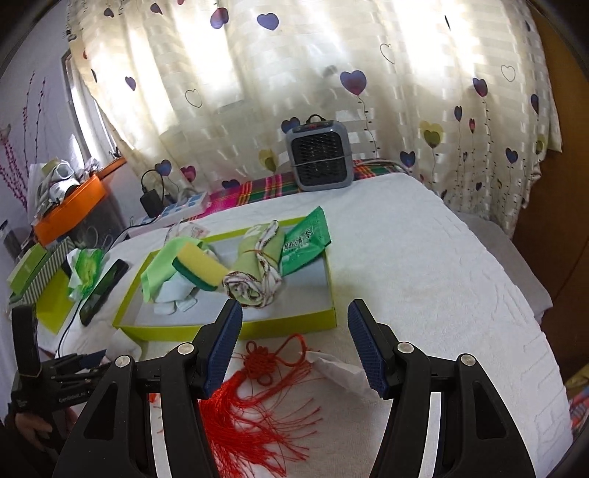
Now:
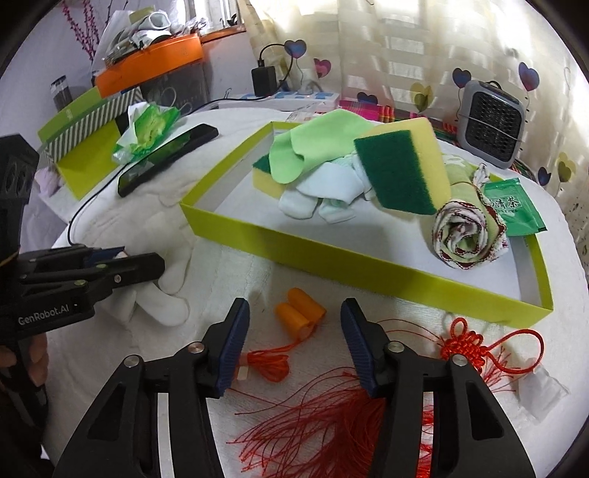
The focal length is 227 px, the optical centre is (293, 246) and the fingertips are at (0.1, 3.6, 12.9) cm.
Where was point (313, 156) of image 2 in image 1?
[156, 281]
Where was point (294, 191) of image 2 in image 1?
[156, 303]
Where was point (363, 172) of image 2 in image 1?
[185, 278]
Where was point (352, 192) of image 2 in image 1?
[181, 293]
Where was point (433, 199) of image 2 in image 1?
[209, 282]
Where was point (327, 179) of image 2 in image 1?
[167, 291]
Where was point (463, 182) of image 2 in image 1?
[245, 252]
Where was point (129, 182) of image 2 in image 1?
[87, 314]
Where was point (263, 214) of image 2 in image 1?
[154, 317]
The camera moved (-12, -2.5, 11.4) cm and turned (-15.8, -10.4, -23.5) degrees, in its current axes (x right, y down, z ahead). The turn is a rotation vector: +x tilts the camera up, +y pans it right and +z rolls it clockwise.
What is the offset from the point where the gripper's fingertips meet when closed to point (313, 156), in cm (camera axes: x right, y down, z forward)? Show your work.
Same point in image 1: (156, 281)
Lens distortion: too large to triangulate
Depth ≈ 13.4 cm
Right of the camera ≈ 1.3 cm
Down from the camera ≈ -5.7 cm
Offset = (right, down, depth) − fingertips = (1.3, -5.7, 13.4) − (0.1, 3.6, 12.9) = (1.2, -9.3, 0.5) cm
Is that point where the fingertips would close? no
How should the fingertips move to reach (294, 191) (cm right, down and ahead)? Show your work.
Same point in image 1: (156, 303)
Lens distortion: too large to triangulate
Depth ≈ 14.4 cm
Right of the camera = (x − centre x) × depth / focal length = (294 − 293) × 14.4 / 227 = 0.1 cm
Down from the camera = (y − centre y) × depth / focal length = (191 − 246) × 14.4 / 227 = -3.5 cm
Offset = (right, down, depth) − fingertips = (0.1, -3.5, 14.4) − (0.1, 3.6, 12.9) = (0.0, -7.1, 1.5) cm
Is that point where the fingertips would close? no
